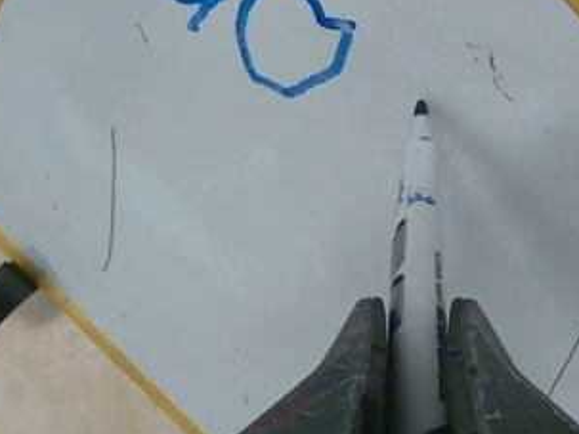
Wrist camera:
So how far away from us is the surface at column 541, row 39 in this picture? 159mm
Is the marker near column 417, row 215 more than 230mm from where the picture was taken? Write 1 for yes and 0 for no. 0
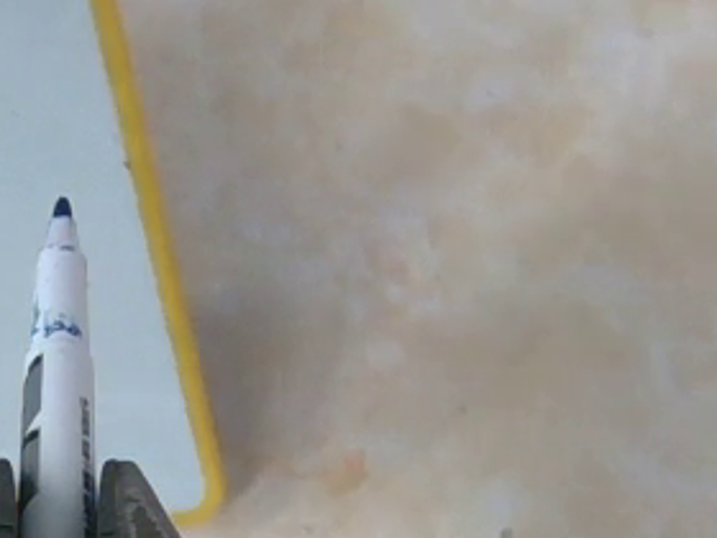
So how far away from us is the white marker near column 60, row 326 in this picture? 155mm
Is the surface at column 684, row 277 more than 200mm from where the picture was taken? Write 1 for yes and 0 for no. 1
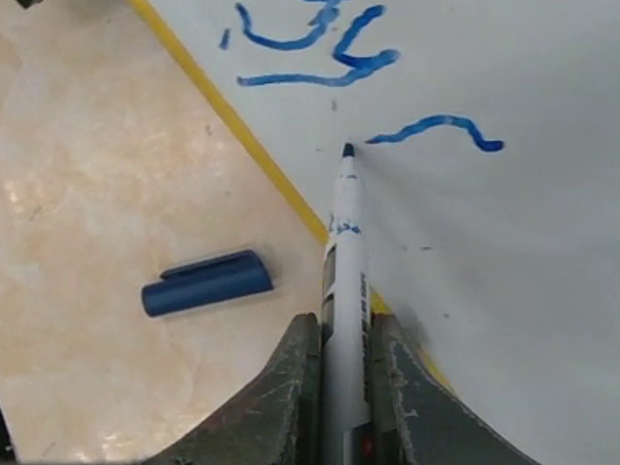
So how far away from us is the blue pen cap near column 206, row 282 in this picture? 233mm
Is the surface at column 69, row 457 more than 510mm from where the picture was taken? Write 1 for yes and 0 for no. 0
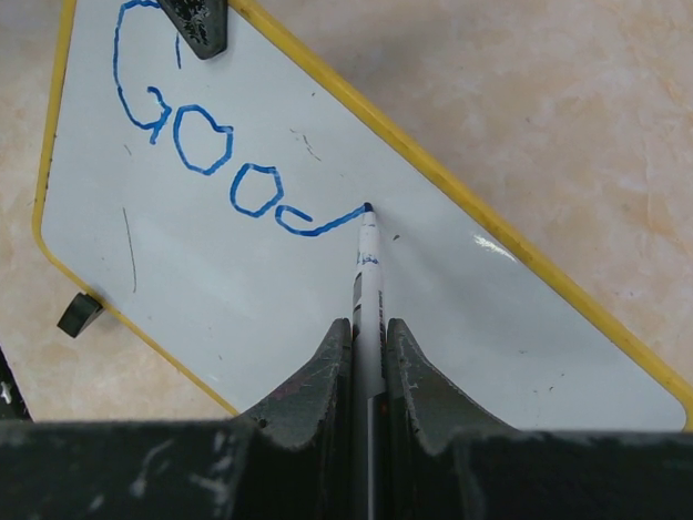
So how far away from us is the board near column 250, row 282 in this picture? 232mm
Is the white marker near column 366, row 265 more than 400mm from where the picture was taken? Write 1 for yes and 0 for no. 0
